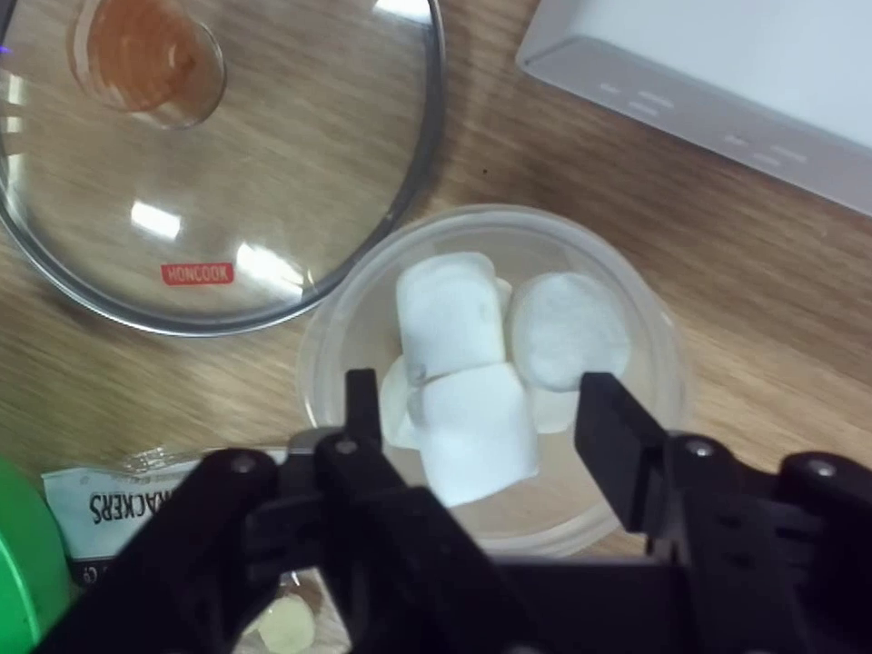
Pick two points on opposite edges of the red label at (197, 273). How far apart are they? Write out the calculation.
Actual size ~ 2.4 cm
Edges: (162, 275), (233, 273)
Size in pixels = sqrt((233 - 162)**2 + (275 - 273)**2) = 71 px
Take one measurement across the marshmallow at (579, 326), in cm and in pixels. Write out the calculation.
Actual size ~ 2.8 cm
Edges: (511, 346), (621, 315)
Size in pixels = sqrt((621 - 511)**2 + (346 - 315)**2) = 114 px
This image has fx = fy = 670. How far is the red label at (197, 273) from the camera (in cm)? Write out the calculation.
Distance from the camera = focal length * actual size / size in pixels = 670 * 2.4 / 71 = 22.6 cm
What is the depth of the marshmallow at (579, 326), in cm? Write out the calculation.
Distance from the camera = focal length * actual size / size in pixels = 670 * 2.8 / 114 = 16.5 cm
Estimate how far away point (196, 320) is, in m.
0.237
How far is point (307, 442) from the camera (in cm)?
13.5
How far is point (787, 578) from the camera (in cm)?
8.4
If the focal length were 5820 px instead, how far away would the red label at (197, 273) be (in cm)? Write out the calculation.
Distance from the camera = focal length * actual size / size in pixels = 5820 * 2.4 / 71 = 196.7 cm
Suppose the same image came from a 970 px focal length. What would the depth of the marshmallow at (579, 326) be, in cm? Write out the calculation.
Distance from the camera = focal length * actual size / size in pixels = 970 * 2.8 / 114 = 23.8 cm
